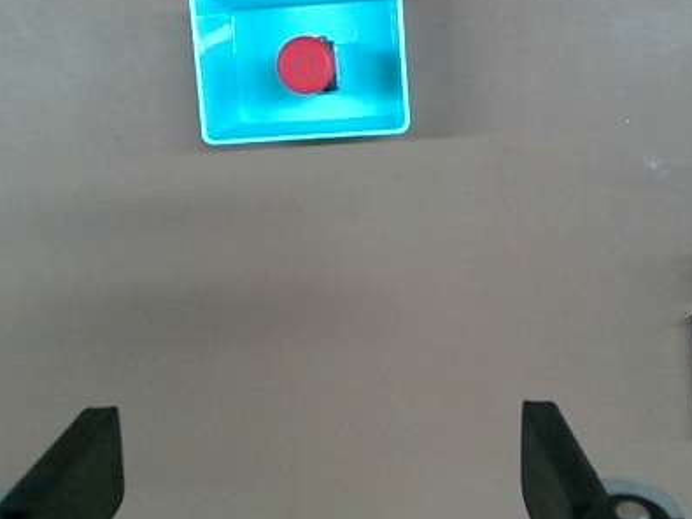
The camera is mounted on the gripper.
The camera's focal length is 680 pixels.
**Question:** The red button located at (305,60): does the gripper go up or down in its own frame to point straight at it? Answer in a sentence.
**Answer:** For pointing at the red button located at (305,60), the required vertical shift in gripper coordinates is up.

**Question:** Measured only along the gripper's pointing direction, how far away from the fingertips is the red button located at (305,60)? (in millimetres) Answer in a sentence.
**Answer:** Along the tool axis, the red button located at (305,60) sits beyond the tool tip by 296 mm.

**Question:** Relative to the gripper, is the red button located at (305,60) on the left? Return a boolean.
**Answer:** true

